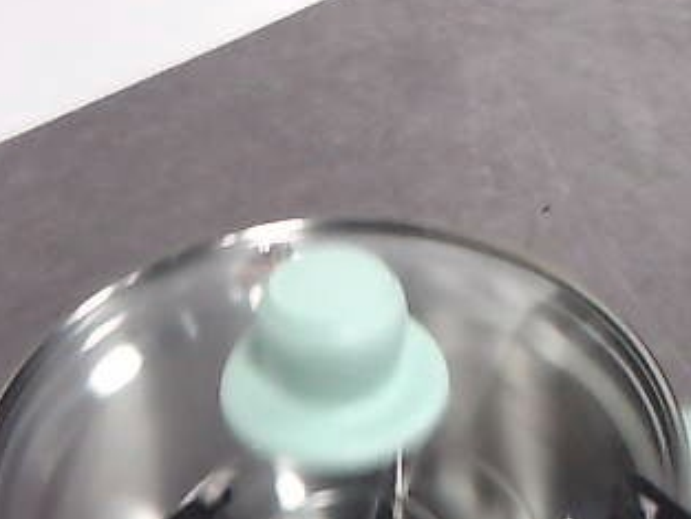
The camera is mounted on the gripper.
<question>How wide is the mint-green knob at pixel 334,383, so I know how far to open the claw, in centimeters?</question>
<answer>roughly 4.4 centimeters</answer>
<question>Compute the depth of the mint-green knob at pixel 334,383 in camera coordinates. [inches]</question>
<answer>roughly 8.1 inches</answer>
